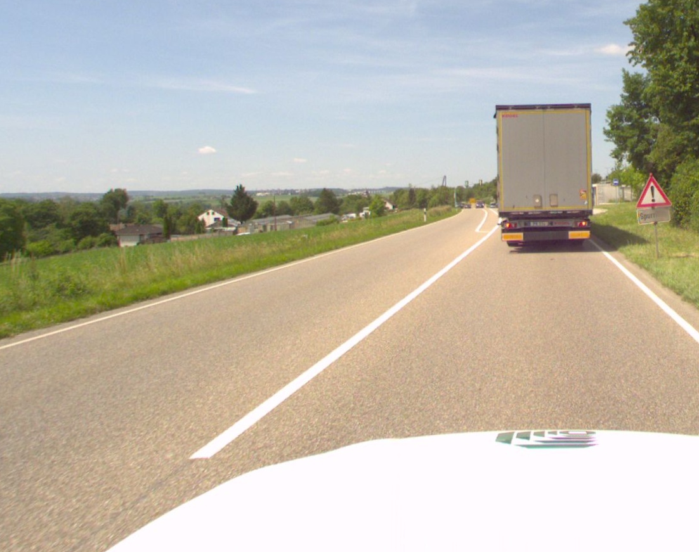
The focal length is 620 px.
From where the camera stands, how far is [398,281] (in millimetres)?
11870

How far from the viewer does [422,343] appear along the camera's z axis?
22.2 ft

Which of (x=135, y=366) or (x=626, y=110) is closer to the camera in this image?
(x=135, y=366)

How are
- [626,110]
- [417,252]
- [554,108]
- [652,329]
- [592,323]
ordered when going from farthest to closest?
[626,110] → [417,252] → [554,108] → [592,323] → [652,329]

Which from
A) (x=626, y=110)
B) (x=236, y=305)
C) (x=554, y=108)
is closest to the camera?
(x=236, y=305)

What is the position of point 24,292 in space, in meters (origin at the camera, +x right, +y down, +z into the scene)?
(-5.45, 0.18, 13.37)

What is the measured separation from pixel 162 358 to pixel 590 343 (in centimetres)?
440

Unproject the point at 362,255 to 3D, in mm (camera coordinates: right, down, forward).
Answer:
(518, -594, 19057)

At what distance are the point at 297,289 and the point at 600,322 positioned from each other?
21.0ft

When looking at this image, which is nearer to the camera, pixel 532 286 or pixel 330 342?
pixel 330 342

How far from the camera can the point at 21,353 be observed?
862 cm

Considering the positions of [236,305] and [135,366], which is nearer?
[135,366]

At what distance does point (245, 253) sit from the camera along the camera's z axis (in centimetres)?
2155

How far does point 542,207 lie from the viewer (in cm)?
1521

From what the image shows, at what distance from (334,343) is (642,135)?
4254cm

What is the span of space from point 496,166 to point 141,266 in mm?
8994

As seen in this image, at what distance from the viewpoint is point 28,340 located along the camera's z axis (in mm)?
9562

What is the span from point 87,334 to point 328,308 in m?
2.99

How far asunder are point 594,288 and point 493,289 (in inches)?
64.5

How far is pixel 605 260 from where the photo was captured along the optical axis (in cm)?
1296

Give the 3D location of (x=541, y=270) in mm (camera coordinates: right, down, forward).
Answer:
(3794, -35, 11879)

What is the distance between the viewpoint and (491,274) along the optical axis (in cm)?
1178

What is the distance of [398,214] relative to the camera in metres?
51.6
